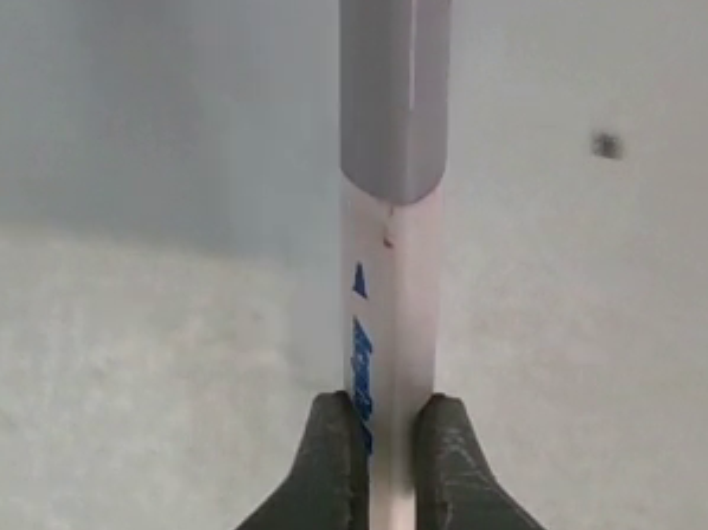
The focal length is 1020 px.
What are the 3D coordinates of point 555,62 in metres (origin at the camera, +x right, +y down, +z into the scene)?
(0.032, -0.032, 0.162)

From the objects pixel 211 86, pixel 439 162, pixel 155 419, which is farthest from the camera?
pixel 155 419

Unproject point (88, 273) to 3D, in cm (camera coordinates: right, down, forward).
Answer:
(-4.1, 0.1, 16.0)

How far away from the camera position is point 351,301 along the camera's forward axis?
0.133m

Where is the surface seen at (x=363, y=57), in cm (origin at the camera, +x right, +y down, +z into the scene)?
(0.1, -2.3, 11.3)

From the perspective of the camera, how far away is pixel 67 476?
176mm

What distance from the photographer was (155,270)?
0.533 feet

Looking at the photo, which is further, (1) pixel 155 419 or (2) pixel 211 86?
(1) pixel 155 419

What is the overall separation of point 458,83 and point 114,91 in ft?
0.170

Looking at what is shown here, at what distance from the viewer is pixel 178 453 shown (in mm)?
179

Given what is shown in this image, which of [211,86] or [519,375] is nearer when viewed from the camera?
[211,86]

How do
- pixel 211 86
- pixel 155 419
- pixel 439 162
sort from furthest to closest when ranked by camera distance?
pixel 155 419
pixel 211 86
pixel 439 162

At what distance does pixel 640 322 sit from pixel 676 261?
0.045 feet

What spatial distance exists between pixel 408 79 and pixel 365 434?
43mm

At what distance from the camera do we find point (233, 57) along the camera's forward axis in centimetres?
15.0

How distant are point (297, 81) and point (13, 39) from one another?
0.040m

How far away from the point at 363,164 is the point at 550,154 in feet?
0.194

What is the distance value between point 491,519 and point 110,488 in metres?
0.103

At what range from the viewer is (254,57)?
0.151 metres

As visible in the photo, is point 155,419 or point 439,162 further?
point 155,419

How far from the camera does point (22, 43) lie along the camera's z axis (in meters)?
0.143

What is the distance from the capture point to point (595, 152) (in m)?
0.171

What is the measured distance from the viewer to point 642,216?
179mm
